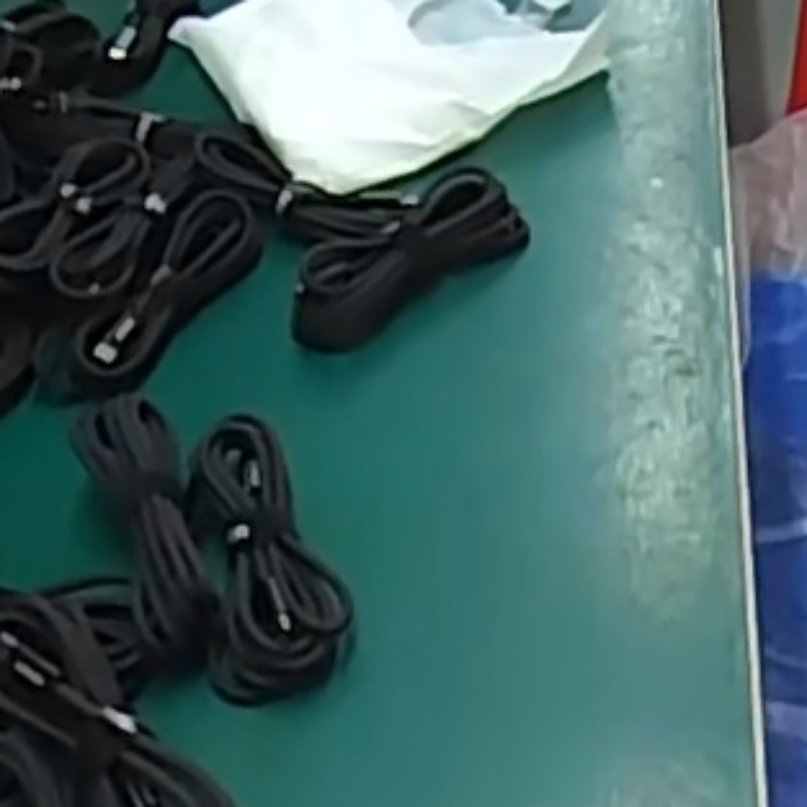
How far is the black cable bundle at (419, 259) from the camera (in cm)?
63.8
